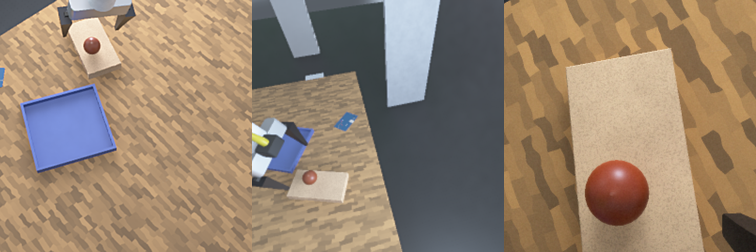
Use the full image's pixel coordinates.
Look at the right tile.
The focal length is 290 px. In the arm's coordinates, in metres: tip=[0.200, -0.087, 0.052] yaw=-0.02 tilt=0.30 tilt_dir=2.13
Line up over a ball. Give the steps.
Ball: at (617, 193)
Spot straight below the gripper: (609, 213)
Gap right in the image ~ 0.006 m
Gap up in the image ~ 0.011 m
Image right, in the arm's axes = (cos(yaw), sin(yaw)) = (cos(-0.02), sin(-0.02)) = (1.000, -0.020)
Image up, in the arm's axes = (-sin(yaw), cos(yaw)) = (0.020, 1.000)
Move = gap right * image right + gap up * image up = 0.006 * (1.000, -0.020) + 0.011 * (0.020, 1.000) = (0.006, 0.011) m
Goal = tip + move = (0.200, -0.087) + (0.006, 0.011) = (0.206, -0.076) m
Distance to move = sqrt(0.006**2 + 0.011**2) = 0.013 m
Lined up before the move (within 0.02 m)? 0.013 < 0.02, so yes
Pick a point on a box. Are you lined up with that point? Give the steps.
Box: at (649, 138)
Spot straight below the gripper: (609, 213)
Gap right in the image ~ 0.023 m
Gap up in the image ~ 0.046 m
Image right, in the arm's axes = (cos(yaw), sin(yaw)) = (cos(-0.02), sin(-0.02)) = (1.000, -0.020)
Image up, in the arm's axes = (-sin(yaw), cos(yaw)) = (0.020, 1.000)
Move = gap right * image right + gap up * image up = 0.023 * (1.000, -0.020) + 0.046 * (0.020, 1.000) = (0.024, 0.046) m
Goal = tip + move = (0.200, -0.087) + (0.024, 0.046) = (0.224, -0.041) m
Distance to move = sqrt(0.024**2 + 0.046**2) = 0.052 m
Lined up (within 0.02 m)? 0.052 >= 0.02, so no
